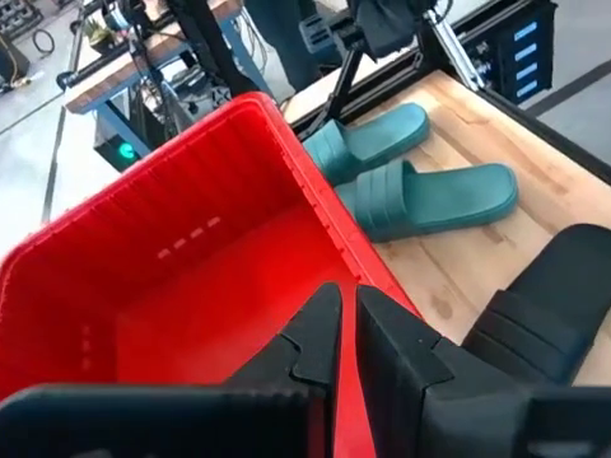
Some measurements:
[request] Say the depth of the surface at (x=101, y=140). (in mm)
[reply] 2289 mm
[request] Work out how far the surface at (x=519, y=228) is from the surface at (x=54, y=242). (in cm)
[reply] 63.4 cm
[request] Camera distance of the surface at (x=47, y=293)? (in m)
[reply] 0.608 m
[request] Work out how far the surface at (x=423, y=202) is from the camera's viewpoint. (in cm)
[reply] 56.3 cm
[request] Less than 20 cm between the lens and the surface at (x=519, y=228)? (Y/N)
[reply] N
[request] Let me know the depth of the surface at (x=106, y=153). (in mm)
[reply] 2326 mm
